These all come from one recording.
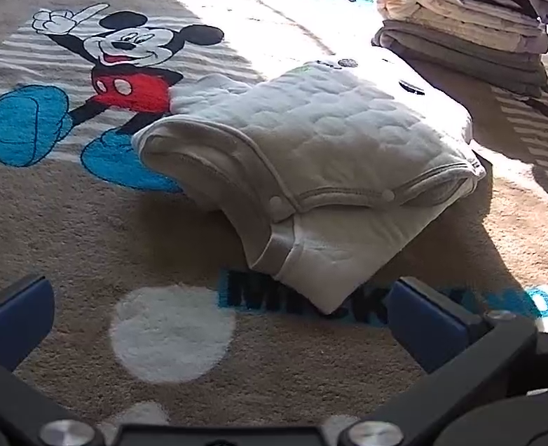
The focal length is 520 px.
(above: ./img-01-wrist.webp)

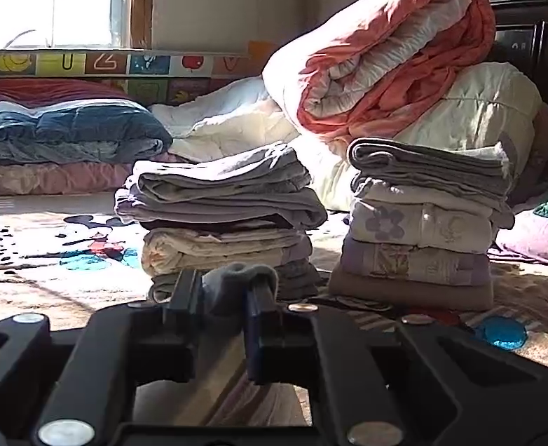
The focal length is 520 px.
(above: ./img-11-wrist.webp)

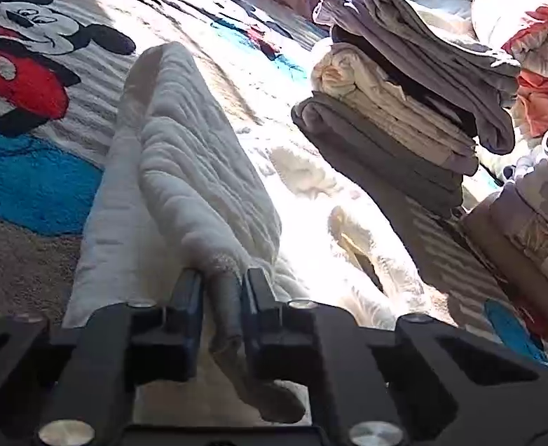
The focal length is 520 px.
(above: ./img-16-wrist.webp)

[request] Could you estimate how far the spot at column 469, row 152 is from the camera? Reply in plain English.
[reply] The estimated depth of the spot at column 469, row 152 from the camera is 61.1 cm.
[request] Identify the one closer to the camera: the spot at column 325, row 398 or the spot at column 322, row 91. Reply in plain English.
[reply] When the spot at column 325, row 398 and the spot at column 322, row 91 are compared by distance to the camera, the closer is the spot at column 325, row 398.
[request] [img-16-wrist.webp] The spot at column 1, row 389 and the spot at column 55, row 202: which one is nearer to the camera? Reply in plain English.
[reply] Between the spot at column 55, row 202 and the spot at column 1, row 389, the nearer to the camera turns out to be the spot at column 1, row 389.
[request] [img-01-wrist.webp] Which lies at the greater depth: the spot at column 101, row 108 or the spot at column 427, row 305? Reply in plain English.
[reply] Given the spot at column 101, row 108 and the spot at column 427, row 305, the farther one from the lens is the spot at column 101, row 108.
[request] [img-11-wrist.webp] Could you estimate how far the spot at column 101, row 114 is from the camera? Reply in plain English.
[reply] The distance from the camera to the spot at column 101, row 114 is 144.5 cm.
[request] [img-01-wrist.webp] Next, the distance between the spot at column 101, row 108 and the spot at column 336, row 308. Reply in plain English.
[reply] In the real scene, the spot at column 101, row 108 and the spot at column 336, row 308 are separated by 27.2 cm, point to point.
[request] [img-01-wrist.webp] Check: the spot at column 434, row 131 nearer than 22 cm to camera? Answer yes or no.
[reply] No.
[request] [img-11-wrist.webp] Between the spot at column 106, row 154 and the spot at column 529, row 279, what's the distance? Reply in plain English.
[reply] The spot at column 106, row 154 and the spot at column 529, row 279 are 113.7 cm apart.
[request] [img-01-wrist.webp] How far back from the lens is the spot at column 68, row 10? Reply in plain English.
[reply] The picture puts the spot at column 68, row 10 at a depth of 60.9 cm.
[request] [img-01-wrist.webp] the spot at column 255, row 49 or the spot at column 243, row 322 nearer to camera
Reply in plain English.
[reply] Between the spot at column 243, row 322 and the spot at column 255, row 49, the nearer to the camera turns out to be the spot at column 243, row 322.
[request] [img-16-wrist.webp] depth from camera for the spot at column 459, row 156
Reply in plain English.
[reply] The distance between the lens and the spot at column 459, row 156 is 61.1 cm.
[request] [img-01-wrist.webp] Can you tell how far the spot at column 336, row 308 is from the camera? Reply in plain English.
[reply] From where the picture was taken, the spot at column 336, row 308 is about 31.6 cm away.
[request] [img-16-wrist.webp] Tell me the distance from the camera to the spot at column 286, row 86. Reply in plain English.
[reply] The depth of the spot at column 286, row 86 is 66.5 cm.
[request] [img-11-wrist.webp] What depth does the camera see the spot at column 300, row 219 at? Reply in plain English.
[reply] From where the picture was taken, the spot at column 300, row 219 is about 72.6 cm away.
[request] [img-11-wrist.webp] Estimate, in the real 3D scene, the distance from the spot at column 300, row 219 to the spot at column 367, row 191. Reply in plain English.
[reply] The distance separating the spot at column 300, row 219 and the spot at column 367, row 191 is roughly 10.2 cm.
